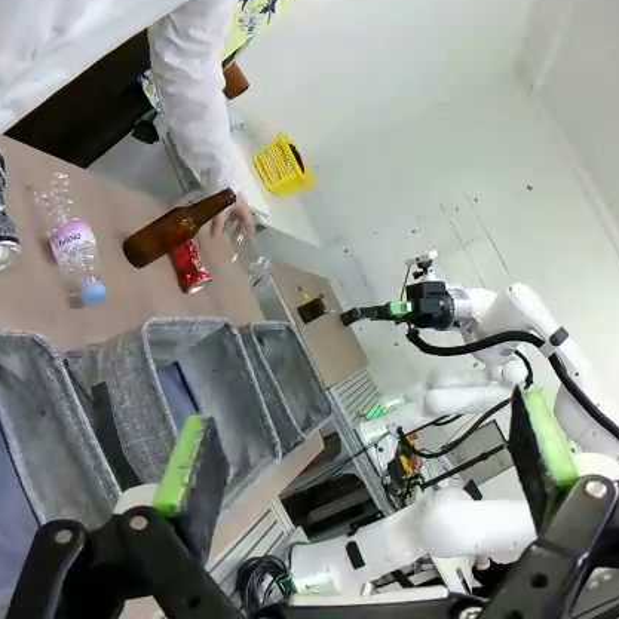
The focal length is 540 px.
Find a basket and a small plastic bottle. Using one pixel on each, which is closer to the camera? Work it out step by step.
Basket: at (285, 174), depth ≈ 254.5 cm
Small plastic bottle: at (70, 233), depth ≈ 58.8 cm
Compare the depths: 58.8 < 254.5
Answer: small plastic bottle
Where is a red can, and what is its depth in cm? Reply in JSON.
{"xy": [192, 273], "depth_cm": 92.5}
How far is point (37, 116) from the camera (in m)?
0.995
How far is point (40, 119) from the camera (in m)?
1.007
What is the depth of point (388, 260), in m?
3.421
